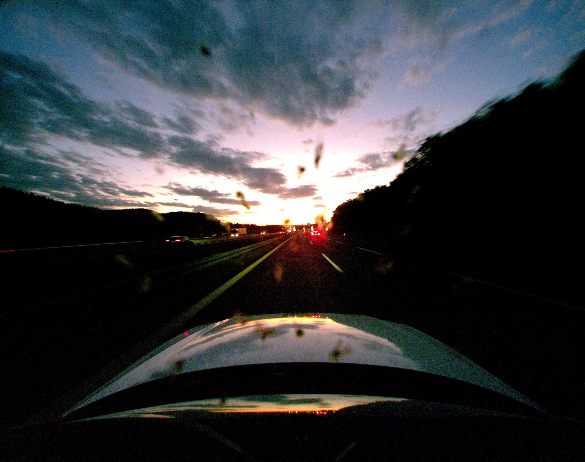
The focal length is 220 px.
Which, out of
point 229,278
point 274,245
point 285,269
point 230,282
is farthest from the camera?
point 274,245

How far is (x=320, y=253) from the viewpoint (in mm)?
14893

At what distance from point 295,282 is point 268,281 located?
0.86m

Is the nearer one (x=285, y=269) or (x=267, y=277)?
(x=267, y=277)

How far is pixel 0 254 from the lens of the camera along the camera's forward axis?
51.1 feet

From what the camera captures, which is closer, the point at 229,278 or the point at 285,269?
the point at 229,278

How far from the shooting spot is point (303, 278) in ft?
23.0

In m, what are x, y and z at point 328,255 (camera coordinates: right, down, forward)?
(1.94, 1.56, 13.41)

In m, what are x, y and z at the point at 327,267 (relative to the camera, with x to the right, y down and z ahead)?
(1.27, 1.54, 8.99)

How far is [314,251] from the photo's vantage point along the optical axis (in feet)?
53.8

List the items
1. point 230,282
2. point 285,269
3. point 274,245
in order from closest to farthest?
1. point 230,282
2. point 285,269
3. point 274,245

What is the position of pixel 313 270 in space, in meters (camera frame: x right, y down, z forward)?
(0.65, 1.55, 8.44)

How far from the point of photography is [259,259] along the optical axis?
1191 centimetres

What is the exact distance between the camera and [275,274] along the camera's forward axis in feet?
25.2

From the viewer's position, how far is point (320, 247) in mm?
19649

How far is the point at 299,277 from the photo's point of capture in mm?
7183

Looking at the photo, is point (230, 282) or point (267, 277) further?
point (267, 277)

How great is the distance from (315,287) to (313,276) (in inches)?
54.3

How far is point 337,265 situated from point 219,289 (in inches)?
207

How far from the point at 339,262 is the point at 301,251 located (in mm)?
6271

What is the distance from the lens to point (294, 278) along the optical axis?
6.98 m

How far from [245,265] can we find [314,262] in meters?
3.24

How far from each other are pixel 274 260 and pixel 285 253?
3.60m
